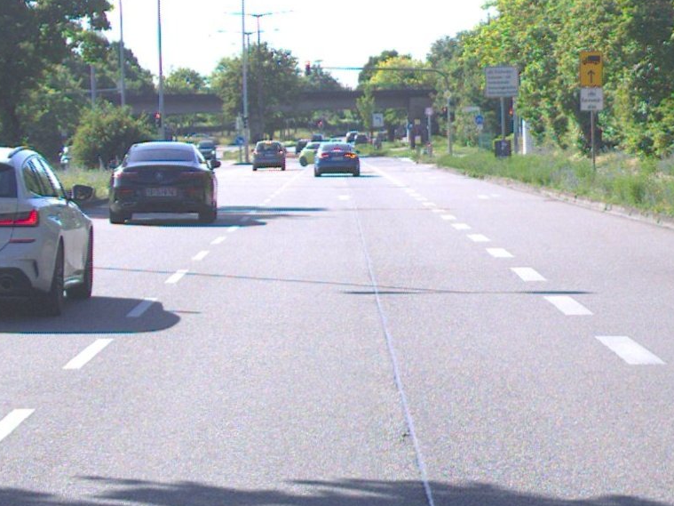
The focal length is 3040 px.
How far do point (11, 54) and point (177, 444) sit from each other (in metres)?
50.8

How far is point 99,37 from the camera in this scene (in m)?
71.6

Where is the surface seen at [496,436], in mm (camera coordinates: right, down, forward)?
(808, 919, 15442)

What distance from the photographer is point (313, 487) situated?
13.3m

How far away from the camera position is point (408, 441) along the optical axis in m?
15.1

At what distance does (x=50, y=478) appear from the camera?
44.9ft

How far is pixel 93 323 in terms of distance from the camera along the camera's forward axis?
81.5ft

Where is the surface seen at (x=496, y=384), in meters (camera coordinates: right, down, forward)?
(0.97, 0.80, 18.59)

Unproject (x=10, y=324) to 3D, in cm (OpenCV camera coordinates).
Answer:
(-262, 56, 2458)

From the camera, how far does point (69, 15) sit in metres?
66.3

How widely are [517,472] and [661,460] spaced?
856 mm

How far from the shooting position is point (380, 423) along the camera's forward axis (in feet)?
52.7

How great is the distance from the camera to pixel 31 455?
1473 centimetres

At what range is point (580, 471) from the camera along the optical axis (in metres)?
13.8
